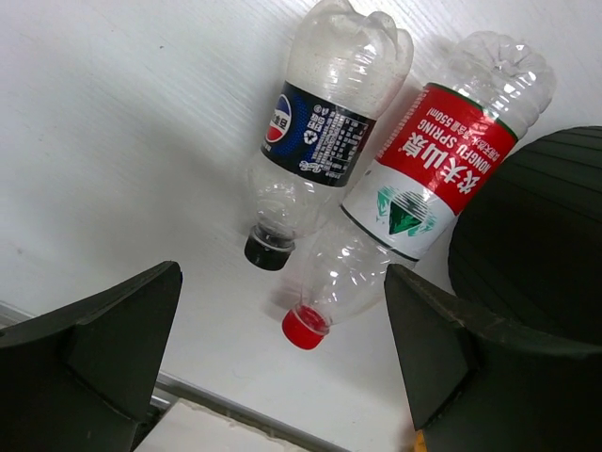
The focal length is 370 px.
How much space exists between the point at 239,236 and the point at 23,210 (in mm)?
144

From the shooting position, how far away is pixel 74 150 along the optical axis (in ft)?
0.760

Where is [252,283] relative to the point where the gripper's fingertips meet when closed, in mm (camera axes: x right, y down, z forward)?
(-27, 26, 141)

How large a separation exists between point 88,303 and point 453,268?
0.269 metres

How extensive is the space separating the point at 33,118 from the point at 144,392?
19.3 cm

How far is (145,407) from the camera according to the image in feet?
0.385

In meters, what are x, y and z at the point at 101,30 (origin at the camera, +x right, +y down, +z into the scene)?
(-0.109, -0.112, 0.207)

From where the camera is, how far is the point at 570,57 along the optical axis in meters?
0.248

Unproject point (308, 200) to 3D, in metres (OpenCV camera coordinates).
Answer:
(0.008, -0.017, 0.209)

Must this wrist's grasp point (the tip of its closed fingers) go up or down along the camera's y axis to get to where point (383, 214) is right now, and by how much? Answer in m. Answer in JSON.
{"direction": "up", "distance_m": 0.026}

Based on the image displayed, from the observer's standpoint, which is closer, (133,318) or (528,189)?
(133,318)

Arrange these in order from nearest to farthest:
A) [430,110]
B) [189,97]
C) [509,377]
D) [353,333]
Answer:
[509,377]
[430,110]
[189,97]
[353,333]

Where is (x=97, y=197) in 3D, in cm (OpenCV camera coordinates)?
(-13.2, -2.2, 24.6)

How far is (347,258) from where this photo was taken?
23.5 cm

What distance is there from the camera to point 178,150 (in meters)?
0.240

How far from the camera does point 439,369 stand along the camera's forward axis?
96 millimetres

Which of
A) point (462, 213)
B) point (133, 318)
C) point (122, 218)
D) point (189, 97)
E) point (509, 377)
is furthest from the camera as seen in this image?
point (462, 213)

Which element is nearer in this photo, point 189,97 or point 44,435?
point 44,435

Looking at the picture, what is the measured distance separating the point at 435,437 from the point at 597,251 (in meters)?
0.145

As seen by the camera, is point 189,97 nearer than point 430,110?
No

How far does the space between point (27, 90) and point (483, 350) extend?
10.32 inches

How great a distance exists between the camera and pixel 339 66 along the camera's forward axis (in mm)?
181

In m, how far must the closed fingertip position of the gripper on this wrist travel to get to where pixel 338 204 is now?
0.101

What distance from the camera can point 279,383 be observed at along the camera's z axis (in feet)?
1.119

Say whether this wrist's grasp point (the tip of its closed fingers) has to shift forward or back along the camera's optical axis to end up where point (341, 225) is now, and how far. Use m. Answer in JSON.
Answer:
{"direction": "forward", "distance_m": 0.086}

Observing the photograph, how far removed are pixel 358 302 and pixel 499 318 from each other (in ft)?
0.521

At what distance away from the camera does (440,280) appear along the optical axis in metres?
0.313
